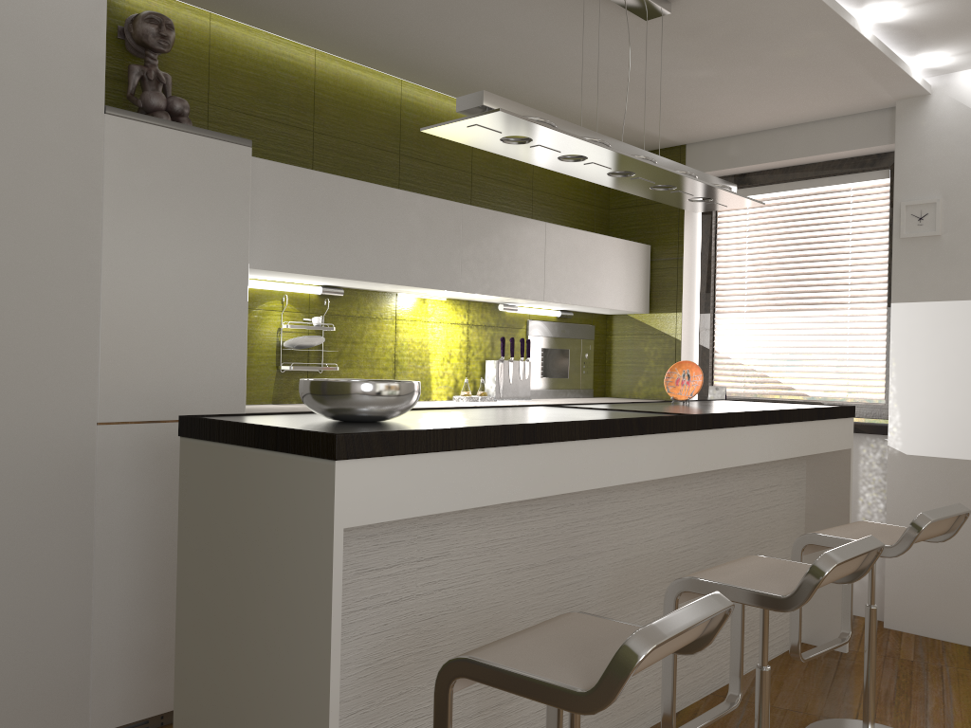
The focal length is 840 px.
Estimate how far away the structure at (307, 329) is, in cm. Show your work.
Edge pixels: (286, 294), (286, 372)
Actual size ≈ 35.1 cm
Size in the image = 372 - 294 = 78 px
Depth = focal length × actual size / size in the image = 840 × 35.1 / 78 = 378.0 cm
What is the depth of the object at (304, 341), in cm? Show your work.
Edge pixels: (283, 342), (325, 340)
Actual size ≈ 18.2 cm
Size in the image = √((325 - 283)² + (342 - 340)²) = 42 px
Depth = focal length × actual size / size in the image = 840 × 18.2 / 42 = 364.0 cm
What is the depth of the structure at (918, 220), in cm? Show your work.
Edge pixels: (900, 218), (942, 218)
Actual size ≈ 20.6 cm
Size in the image = 942 - 900 = 42 px
Depth = focal length × actual size / size in the image = 840 × 20.6 / 42 = 412.0 cm
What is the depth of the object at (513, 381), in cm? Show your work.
Edge pixels: (484, 379), (529, 379)
Actual size ≈ 25.2 cm
Size in the image = 529 - 484 = 45 px
Depth = focal length × actual size / size in the image = 840 × 25.2 / 45 = 470.4 cm
